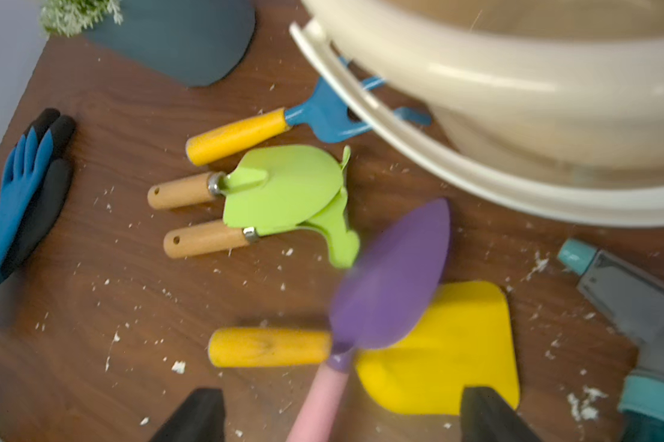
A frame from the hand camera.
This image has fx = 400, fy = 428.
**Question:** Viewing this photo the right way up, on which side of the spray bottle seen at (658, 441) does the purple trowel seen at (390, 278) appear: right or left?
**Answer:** left

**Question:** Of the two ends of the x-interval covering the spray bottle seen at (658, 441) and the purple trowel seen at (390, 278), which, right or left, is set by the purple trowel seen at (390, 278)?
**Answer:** left

